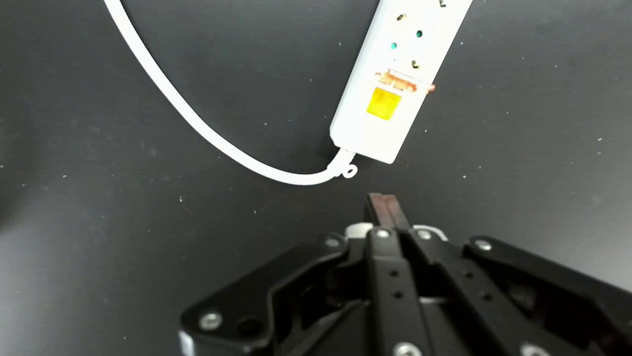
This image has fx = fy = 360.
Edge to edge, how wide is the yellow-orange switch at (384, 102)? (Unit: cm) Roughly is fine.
Approximately 2 cm.
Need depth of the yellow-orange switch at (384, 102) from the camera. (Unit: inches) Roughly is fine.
Depth: 10 in.
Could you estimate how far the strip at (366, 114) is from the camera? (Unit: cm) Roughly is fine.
Around 26 cm.
